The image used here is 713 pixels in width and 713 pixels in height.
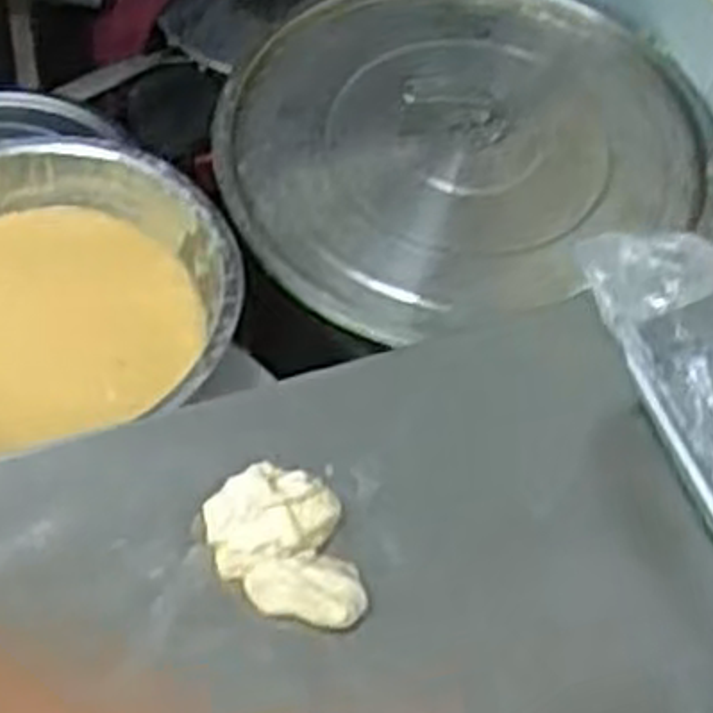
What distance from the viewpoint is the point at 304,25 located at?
4.285 ft

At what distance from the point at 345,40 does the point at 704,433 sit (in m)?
0.836

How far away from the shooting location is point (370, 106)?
4.080 feet

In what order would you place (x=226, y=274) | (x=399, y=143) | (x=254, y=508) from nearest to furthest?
1. (x=254, y=508)
2. (x=226, y=274)
3. (x=399, y=143)

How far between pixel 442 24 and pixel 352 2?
0.095 meters

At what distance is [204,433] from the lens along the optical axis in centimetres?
58.9

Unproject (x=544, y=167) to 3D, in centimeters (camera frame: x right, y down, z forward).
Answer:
(17.4, -17.6, 119.1)

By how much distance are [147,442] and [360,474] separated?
96mm

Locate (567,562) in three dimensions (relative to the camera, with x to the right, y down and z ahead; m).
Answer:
(0.090, 0.088, 0.562)

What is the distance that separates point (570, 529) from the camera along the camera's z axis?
56.7cm

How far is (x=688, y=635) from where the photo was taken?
54.1cm

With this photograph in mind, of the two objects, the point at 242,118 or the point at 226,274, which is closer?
the point at 226,274

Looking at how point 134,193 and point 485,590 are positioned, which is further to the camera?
point 134,193

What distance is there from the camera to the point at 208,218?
3.645 feet

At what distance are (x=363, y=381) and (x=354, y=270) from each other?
582 millimetres

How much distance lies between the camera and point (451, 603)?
55.7 cm

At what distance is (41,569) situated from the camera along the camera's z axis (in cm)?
55.7

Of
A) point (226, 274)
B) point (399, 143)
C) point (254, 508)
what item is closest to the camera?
point (254, 508)

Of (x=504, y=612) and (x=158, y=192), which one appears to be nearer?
(x=504, y=612)

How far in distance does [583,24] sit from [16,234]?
1.995 feet

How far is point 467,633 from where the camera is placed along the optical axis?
0.552 meters

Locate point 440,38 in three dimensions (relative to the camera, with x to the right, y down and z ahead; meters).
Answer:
(0.085, -0.324, 1.303)

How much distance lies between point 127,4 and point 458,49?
43.5cm
